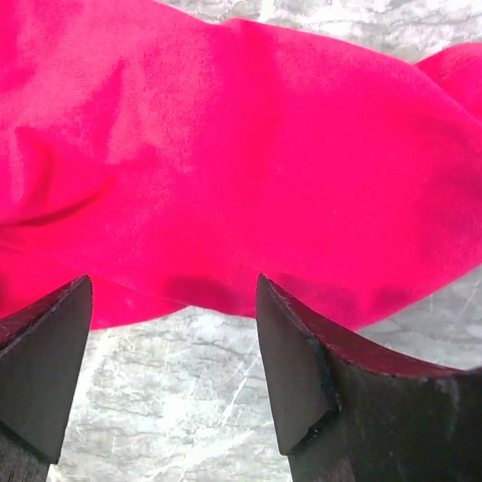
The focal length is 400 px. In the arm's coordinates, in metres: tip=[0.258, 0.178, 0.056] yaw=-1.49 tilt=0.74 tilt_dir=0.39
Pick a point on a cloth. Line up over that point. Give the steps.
Cloth: at (150, 150)
Where the gripper would land: (194, 266)
Offset right in the picture ≈ -0.018 m
Offset up in the picture ≈ 0.052 m
Picture right, in the arm's axes = (cos(yaw), sin(yaw)) = (cos(-1.49), sin(-1.49)) = (0.081, -0.997)
Picture up, in the arm's axes = (-sin(yaw), cos(yaw)) = (0.997, 0.081)
Move = offset right × picture right + offset up × picture up = -0.018 × (0.081, -0.997) + 0.052 × (0.997, 0.081) = (0.050, 0.022) m
Target = tip + move = (0.258, 0.178) + (0.050, 0.022) = (0.308, 0.200) m
Length of the move = √(0.050² + 0.022²) = 0.055 m
Already lined up (within 0.02 m)? 0.055 ≥ 0.02, so no
